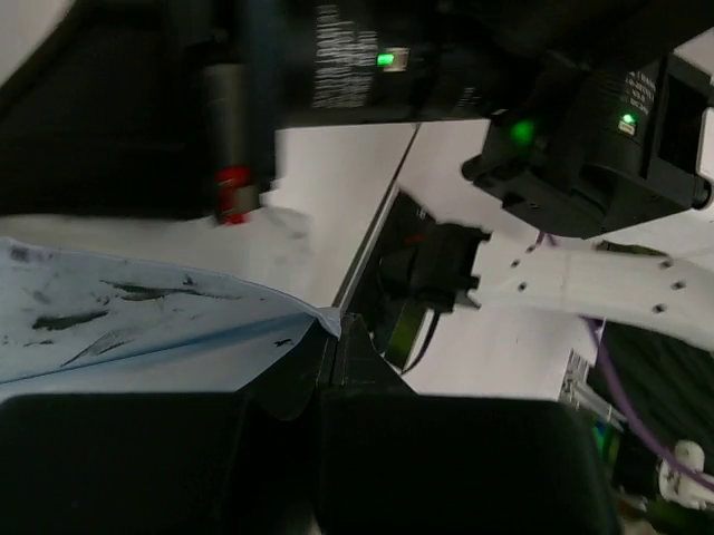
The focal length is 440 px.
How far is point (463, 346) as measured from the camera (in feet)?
2.02

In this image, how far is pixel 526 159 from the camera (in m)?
0.16

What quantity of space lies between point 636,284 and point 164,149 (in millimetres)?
345

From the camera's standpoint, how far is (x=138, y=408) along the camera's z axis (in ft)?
0.11

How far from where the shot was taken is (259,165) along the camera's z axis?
0.13m

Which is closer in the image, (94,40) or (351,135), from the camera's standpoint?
(94,40)

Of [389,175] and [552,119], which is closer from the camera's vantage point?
[552,119]

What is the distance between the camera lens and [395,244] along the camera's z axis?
0.54 meters

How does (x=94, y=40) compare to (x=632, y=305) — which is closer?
(x=94, y=40)

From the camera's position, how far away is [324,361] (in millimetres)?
95

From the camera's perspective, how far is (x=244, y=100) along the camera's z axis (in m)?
0.12

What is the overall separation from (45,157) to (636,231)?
0.24 meters

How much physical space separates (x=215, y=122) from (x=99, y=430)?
0.354 feet

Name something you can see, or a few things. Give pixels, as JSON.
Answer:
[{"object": "blue pillowcase", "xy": [134, 323]}]

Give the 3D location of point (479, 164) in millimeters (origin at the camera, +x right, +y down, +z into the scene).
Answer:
(52, -45, 187)

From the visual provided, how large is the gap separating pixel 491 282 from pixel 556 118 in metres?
0.25

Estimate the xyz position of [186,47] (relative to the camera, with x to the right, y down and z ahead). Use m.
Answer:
(-0.046, -0.059, 0.115)

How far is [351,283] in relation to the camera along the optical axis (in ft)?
1.66
